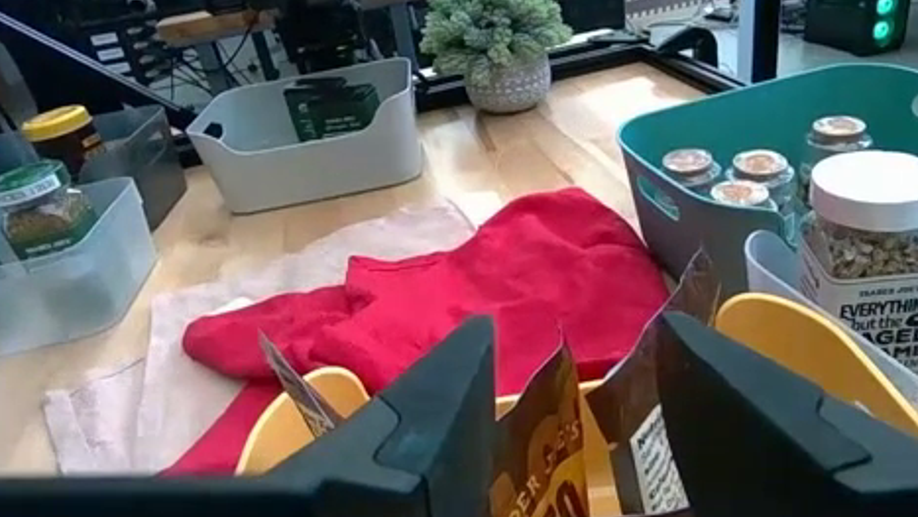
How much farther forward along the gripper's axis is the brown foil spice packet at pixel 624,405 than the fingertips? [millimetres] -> approx. 32 millimetres
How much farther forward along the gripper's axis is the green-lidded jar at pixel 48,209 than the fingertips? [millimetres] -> approx. 303 millimetres
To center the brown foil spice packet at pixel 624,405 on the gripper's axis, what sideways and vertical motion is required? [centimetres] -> 1.7 centimetres to the right, 3.4 centimetres down
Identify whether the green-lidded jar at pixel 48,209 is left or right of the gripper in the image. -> left
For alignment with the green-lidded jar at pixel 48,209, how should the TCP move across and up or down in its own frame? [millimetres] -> 315 millimetres to the left, 72 millimetres down
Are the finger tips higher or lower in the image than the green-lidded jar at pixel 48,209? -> lower
